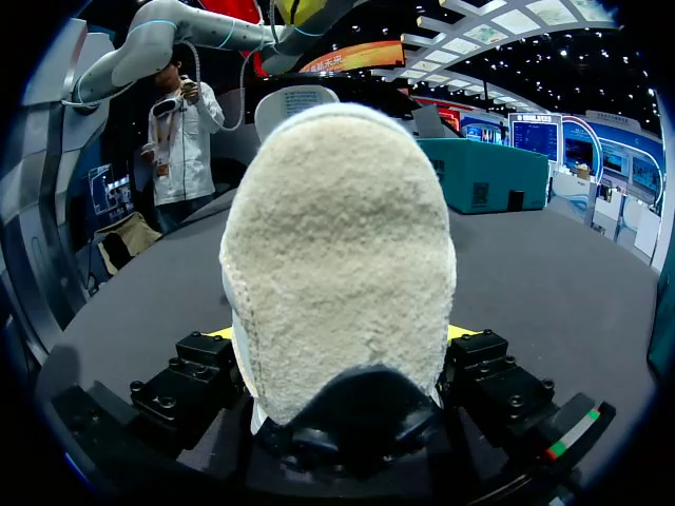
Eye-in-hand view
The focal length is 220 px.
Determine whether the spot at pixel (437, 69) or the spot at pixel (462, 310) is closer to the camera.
spot at pixel (462, 310)
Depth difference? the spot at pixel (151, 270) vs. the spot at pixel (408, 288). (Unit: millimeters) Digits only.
181
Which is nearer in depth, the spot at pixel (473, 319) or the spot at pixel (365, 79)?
spot at pixel (473, 319)
